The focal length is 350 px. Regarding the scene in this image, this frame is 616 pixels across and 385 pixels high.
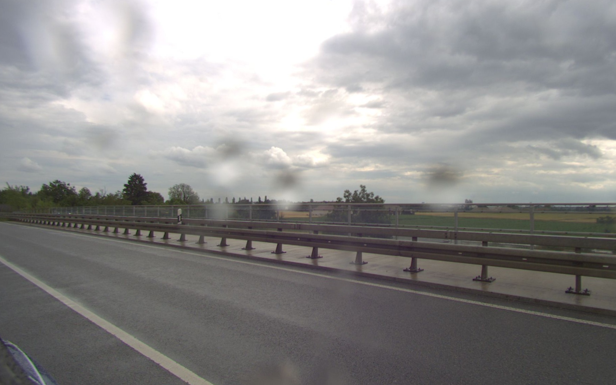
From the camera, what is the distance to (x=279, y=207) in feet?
47.5

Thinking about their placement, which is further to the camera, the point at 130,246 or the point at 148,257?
the point at 130,246

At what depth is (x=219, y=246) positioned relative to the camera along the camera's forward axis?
1136 centimetres

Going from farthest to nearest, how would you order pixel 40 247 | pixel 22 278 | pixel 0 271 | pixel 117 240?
pixel 117 240, pixel 40 247, pixel 0 271, pixel 22 278

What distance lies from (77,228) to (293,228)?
1942 centimetres

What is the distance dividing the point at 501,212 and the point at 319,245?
474 cm

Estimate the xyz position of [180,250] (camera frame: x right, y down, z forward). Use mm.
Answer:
(-4576, 2006, 12668)

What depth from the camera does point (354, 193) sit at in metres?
46.5

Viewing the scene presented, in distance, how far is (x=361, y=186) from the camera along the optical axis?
46233mm

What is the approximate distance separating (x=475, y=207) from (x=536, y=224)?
4.66 feet

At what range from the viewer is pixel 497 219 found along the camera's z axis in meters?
8.92

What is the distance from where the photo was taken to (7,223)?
35481 millimetres

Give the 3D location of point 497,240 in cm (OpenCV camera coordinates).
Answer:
(323, 80, 590)

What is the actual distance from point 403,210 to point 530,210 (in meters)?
3.33

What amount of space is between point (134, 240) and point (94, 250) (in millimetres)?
2596

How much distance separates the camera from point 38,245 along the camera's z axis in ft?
45.8

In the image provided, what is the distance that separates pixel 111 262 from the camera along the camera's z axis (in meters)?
9.13

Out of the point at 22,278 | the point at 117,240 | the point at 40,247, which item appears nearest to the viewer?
the point at 22,278

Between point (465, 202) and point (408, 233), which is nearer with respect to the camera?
point (408, 233)

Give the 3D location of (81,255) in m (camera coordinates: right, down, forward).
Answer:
(-6.71, 1.83, 10.53)

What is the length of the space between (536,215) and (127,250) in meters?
11.7

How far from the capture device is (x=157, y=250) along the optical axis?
11341mm

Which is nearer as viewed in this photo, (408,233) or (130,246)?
(408,233)
